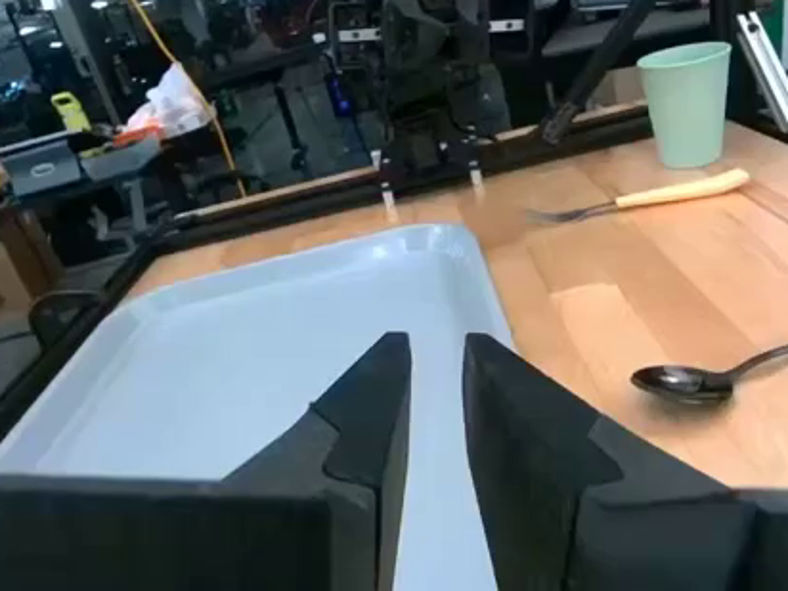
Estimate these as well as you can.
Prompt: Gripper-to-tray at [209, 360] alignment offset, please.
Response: Left by 149 mm, down by 200 mm.

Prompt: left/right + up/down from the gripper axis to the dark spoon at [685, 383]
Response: Right by 147 mm, down by 116 mm.

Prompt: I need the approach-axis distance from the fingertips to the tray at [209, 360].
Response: 348 mm.

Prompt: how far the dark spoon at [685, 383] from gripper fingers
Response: 259 mm.

